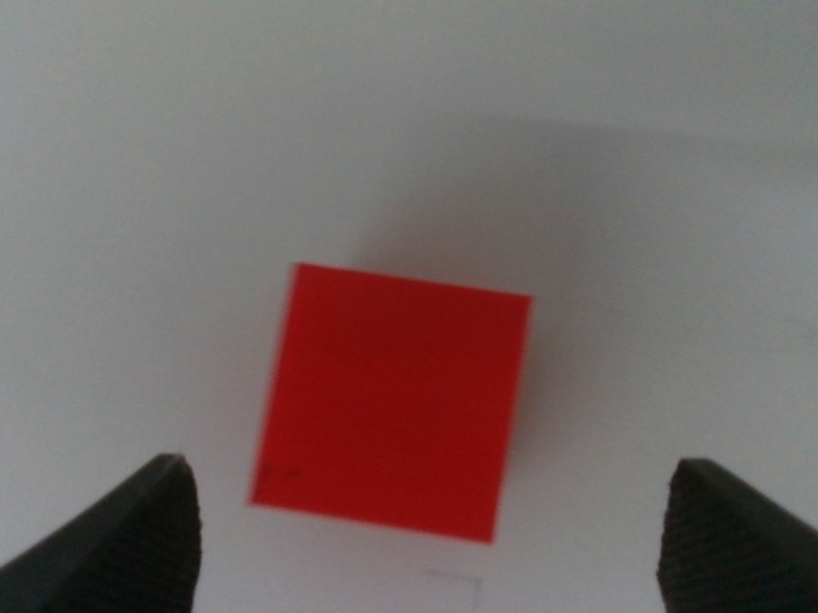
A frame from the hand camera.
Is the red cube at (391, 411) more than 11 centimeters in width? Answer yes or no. no
